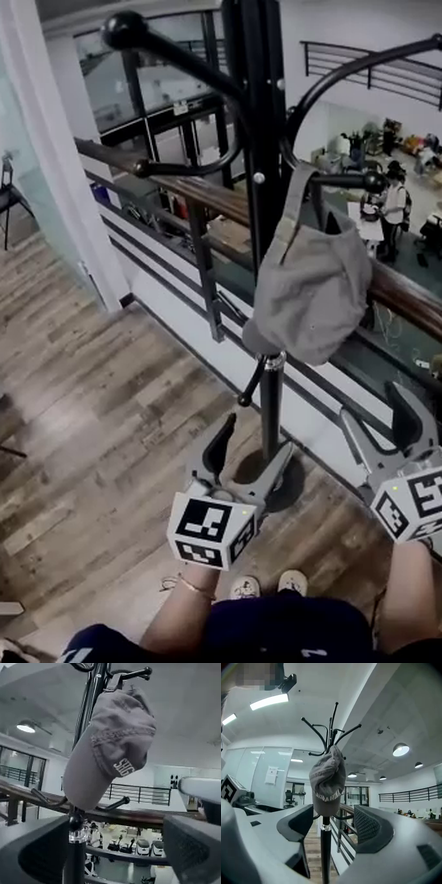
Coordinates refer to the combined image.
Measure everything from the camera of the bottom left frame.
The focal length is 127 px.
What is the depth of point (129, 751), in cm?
19.4
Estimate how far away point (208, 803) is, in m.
0.152
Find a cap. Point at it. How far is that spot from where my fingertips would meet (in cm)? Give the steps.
Where the fingertips would meet: pixel (125, 814), depth ≈ 11.0 cm
Cap: pixel (108, 748), depth ≈ 19.3 cm
Forward = object depth - fingertip depth = 19.3 - 11.0 = 8.3 cm
Right of the fingertips ≈ -2.0 cm
Down from the fingertips ≈ -6.6 cm
Total distance = √(forward² + right² + down²) = √(8.3² + (-2.0)² + (-6.6)²) = 10.8 cm
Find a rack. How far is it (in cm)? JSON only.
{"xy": [99, 669], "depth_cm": 28.2}
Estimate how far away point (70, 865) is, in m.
0.201
